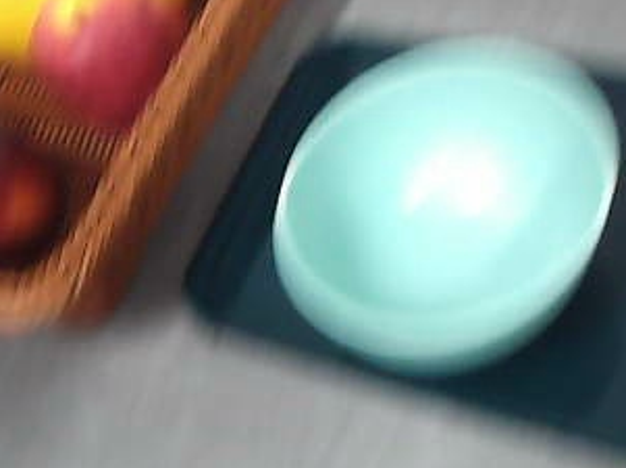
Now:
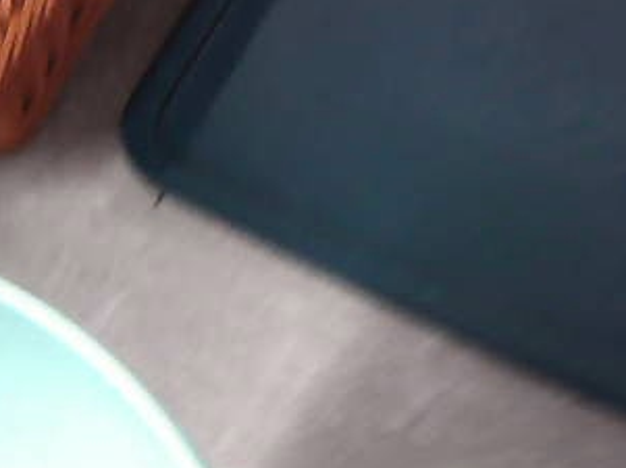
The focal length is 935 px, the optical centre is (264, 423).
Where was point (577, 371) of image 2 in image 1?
[548, 434]
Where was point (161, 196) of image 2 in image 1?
[215, 343]
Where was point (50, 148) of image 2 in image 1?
[128, 318]
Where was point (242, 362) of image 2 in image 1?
[289, 459]
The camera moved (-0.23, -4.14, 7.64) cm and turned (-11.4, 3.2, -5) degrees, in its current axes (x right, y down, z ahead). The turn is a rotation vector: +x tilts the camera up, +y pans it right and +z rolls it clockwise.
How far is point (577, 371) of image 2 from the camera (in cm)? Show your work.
In image 1: (548, 434)
Lens distortion: small
With the camera's turn undone = (548, 434) rotated by (11.4, -3.2, 5) degrees = (502, 270)
Shift in y = 270 − 371 = -101 px
Pixels from centre = 270 − 423 = -153 px
Depth = (focal length × move down − pixels from centre × move ahead) ÷ shift = (935 × (-4.14) − (-153) × 7.64) ÷ (-101) = (-3870.9 − (-1168.92)) ÷ (-101) = -2701.98 ÷ (-101) = 26.8 cm
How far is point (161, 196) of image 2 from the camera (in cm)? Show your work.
In image 1: (215, 343)
Lens distortion: small
With the camera's turn undone = (215, 343) rotated by (11.4, -3.2, 5) degrees = (175, 143)
Shift in y = 143 − 196 = -53 px
Pixels from centre = 143 − 423 = -280 px
Depth = (focal length × move down − pixels from centre × move ahead) ÷ shift = (935 × (-4.14) − (-280) × 7.64) ÷ (-53) = (-3870.9 − (-2139.2)) ÷ (-53) = -1731.7 ÷ (-53) = 32.7 cm
